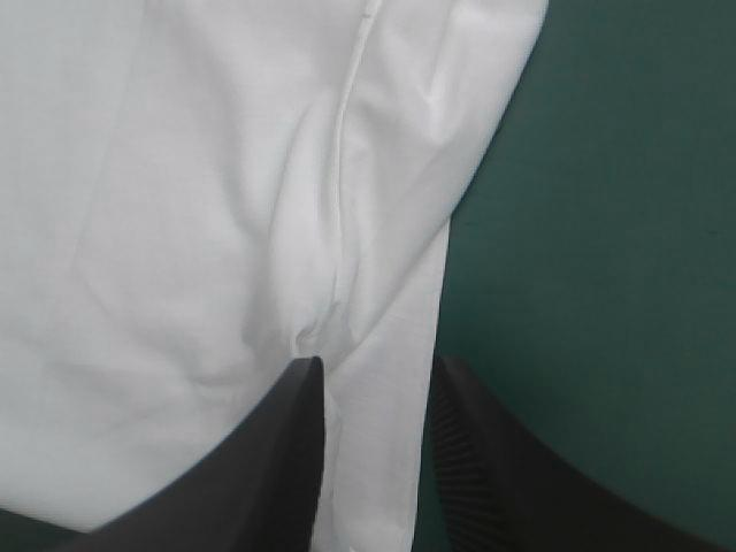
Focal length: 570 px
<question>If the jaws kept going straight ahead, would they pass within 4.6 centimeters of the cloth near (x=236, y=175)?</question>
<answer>no</answer>
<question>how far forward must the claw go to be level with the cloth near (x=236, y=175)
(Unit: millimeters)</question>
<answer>124 millimeters</answer>
